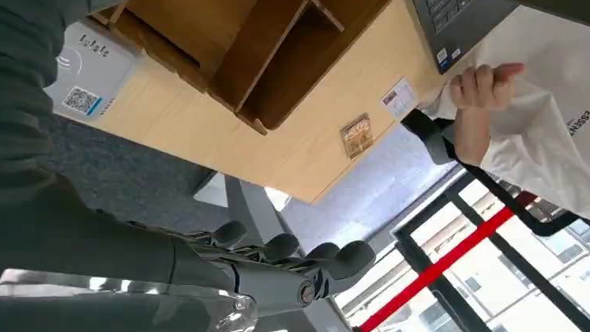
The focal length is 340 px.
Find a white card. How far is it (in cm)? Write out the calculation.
Pixel: (398, 101)
Edges: (389, 111), (411, 89)
Size in pixels = √((411 - 389)² + (111 - 89)²) = 31 px
Actual size ≈ 5.1 cm
Depth = focal length · actual size / size in pixels = 340 · 5.1 / 31 = 55.9 cm
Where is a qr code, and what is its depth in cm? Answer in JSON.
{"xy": [82, 101], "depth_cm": 29.8}
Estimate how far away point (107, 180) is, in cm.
136.3
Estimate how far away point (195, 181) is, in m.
1.60
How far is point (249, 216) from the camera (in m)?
1.43
